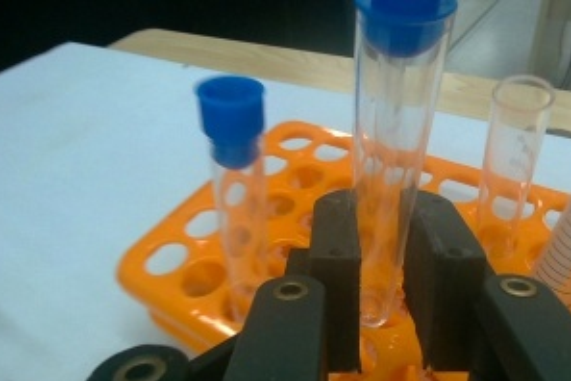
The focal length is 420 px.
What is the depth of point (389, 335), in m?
0.136
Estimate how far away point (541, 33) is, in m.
1.317
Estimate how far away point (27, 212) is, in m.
0.281
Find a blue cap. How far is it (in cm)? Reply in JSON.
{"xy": [229, 95], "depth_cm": 9.8}
